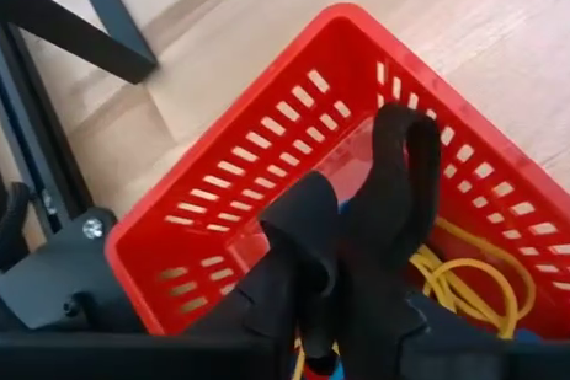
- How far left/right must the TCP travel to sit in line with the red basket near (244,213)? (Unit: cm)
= left: 2
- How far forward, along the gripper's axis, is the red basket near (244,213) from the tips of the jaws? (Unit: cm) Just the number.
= 6
